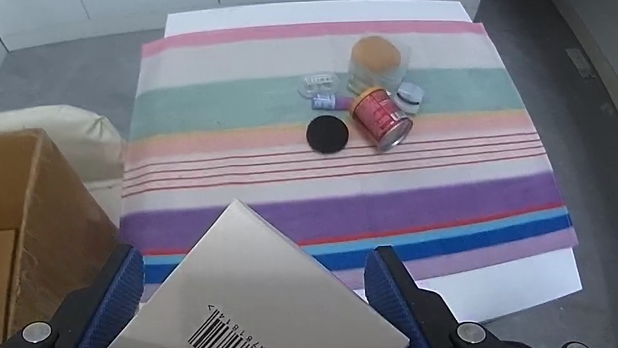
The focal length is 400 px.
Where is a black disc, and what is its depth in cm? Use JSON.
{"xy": [328, 135], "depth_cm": 50.0}
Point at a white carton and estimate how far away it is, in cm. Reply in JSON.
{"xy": [255, 346], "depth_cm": 7.2}
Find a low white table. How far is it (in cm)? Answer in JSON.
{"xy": [502, 290], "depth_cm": 37.8}
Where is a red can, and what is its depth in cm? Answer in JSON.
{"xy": [378, 118], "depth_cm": 45.7}
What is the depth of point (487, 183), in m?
0.451
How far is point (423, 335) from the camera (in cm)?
7.2
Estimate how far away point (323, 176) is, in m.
0.477
